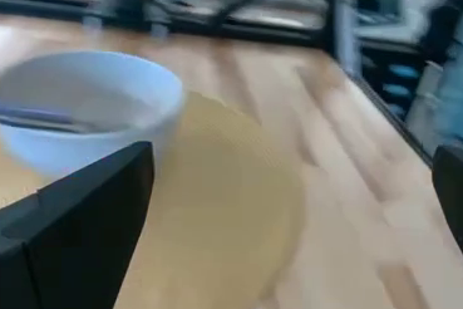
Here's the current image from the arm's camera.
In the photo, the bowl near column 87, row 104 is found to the left of the gripper.
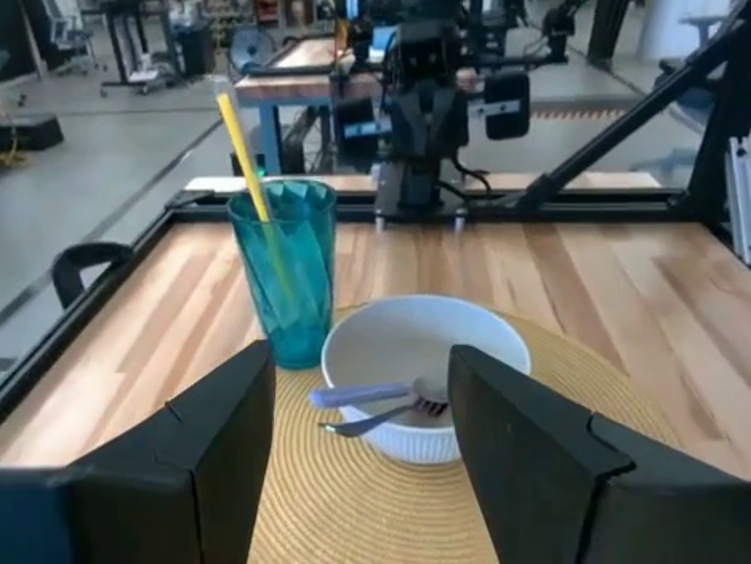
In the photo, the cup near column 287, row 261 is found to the left of the gripper.
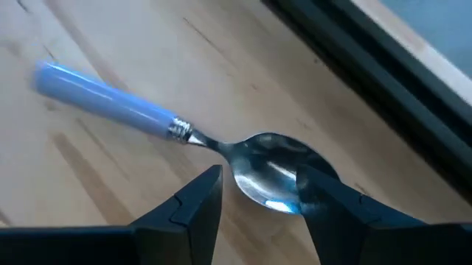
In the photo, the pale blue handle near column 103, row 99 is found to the left of the gripper.
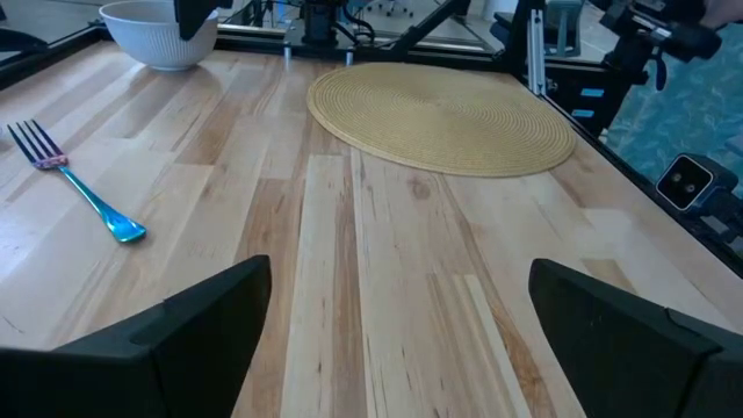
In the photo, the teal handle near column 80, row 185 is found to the left of the gripper.
